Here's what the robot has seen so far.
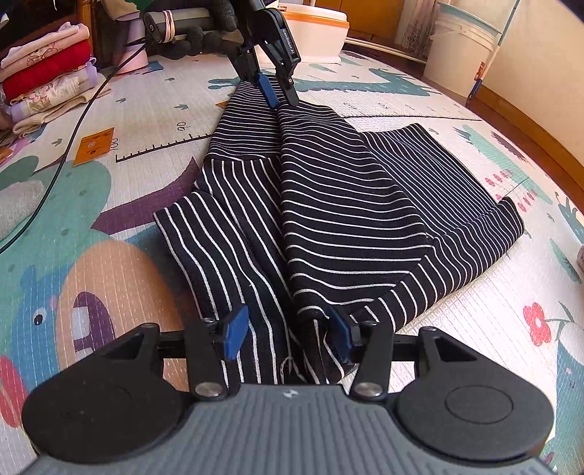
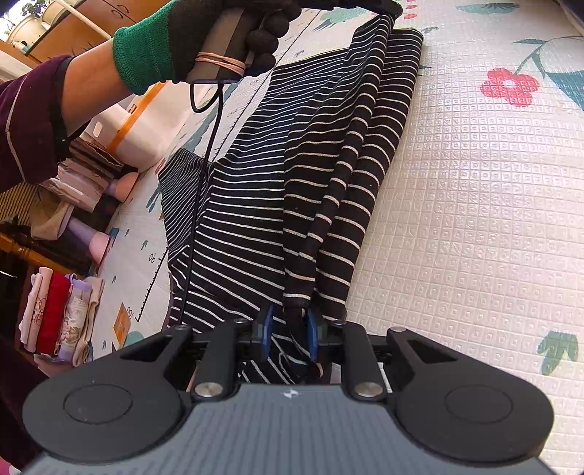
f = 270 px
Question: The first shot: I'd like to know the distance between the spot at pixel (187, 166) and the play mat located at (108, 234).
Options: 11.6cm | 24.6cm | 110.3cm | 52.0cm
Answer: 11.6cm

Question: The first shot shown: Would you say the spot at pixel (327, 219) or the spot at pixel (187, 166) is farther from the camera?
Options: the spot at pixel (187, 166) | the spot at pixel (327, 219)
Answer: the spot at pixel (187, 166)

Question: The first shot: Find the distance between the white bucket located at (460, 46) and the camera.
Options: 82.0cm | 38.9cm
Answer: 82.0cm

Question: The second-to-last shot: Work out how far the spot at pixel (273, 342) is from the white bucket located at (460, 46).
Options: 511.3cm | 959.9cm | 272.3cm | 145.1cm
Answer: 145.1cm

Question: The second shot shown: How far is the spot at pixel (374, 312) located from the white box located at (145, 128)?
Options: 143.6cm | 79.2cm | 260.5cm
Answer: 79.2cm

